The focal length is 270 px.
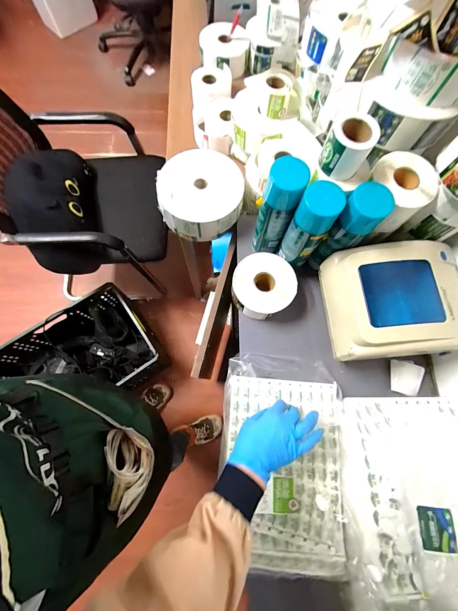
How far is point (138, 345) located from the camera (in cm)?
128.9

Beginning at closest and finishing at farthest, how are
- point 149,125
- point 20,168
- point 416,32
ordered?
point 416,32 < point 20,168 < point 149,125

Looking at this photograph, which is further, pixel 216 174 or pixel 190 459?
pixel 190 459

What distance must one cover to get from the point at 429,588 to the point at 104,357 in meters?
1.221

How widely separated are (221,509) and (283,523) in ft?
0.759

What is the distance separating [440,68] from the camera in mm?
377

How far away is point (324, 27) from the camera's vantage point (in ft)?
2.432

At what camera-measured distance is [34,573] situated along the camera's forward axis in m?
0.207

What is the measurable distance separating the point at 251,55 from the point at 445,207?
2.629ft

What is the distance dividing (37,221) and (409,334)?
1.116 metres

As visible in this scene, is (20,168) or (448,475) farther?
(20,168)

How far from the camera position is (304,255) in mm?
529

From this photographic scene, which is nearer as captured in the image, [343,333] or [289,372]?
[343,333]

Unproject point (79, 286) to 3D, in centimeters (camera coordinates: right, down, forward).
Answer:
(-78.5, -9.8, 139.8)

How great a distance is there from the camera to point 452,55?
0.360 meters

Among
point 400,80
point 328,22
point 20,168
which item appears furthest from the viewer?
point 20,168

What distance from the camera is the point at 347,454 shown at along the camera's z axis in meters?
0.484

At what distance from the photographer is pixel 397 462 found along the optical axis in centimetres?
46.1

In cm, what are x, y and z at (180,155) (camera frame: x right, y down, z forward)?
(-11.3, -34.7, 61.7)

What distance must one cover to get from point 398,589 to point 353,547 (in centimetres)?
6.9

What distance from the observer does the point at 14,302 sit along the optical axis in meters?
1.427

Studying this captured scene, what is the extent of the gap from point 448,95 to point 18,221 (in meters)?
1.149

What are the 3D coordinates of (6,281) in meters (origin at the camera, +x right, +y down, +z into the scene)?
(-1.228, -0.131, 1.473)
